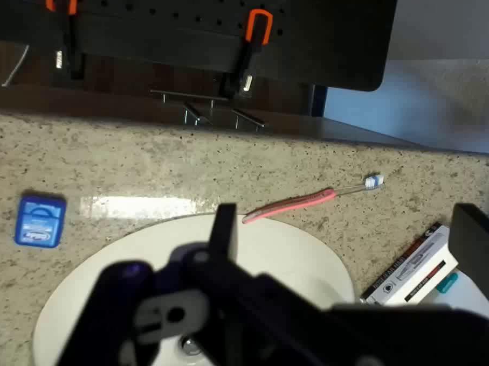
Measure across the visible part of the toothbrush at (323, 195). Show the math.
True size ≈ 19.7 cm
Endpoints: (243, 218), (383, 179)
Apparent size = √((383 − 243)² + (218 − 179)²) = 145 px
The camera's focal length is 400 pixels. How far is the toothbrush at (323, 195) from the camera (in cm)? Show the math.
Distance from the camera = focal length × true size ÷ apparent size = 400 × 19.7 ÷ 145 = 54.3 cm
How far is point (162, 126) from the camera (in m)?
0.43
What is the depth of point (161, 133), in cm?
42.8
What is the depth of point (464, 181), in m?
0.58
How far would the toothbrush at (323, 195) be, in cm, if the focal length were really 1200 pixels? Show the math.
Distance from the camera = focal length × true size ÷ apparent size = 1200 × 19.7 ÷ 145 = 163.0 cm
